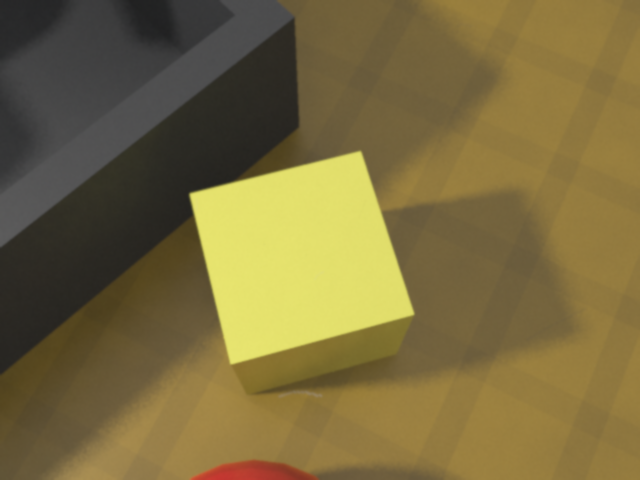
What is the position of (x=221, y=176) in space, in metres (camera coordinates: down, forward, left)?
(-0.025, 0.306, 0.038)

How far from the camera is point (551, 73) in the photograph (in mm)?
336

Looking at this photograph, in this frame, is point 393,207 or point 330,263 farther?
point 393,207

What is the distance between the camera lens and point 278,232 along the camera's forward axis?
0.249 m

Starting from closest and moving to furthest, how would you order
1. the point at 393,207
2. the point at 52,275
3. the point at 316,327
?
the point at 316,327, the point at 52,275, the point at 393,207

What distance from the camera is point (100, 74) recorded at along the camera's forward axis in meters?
0.332

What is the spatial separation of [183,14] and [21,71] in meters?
0.083

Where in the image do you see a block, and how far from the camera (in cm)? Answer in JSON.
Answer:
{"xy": [302, 272], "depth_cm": 24.4}

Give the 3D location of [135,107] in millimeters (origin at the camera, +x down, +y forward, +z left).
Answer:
(-41, 245, 58)

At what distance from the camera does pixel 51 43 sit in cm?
33.7

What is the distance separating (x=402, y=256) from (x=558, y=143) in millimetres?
83

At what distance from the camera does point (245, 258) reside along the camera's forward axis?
24.6 centimetres

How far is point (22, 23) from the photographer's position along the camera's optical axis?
340 mm

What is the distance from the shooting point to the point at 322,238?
24.8cm

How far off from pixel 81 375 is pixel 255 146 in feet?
0.357

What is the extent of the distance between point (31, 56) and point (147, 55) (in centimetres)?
4.9

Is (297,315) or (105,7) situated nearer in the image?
(297,315)

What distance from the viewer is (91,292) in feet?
0.971
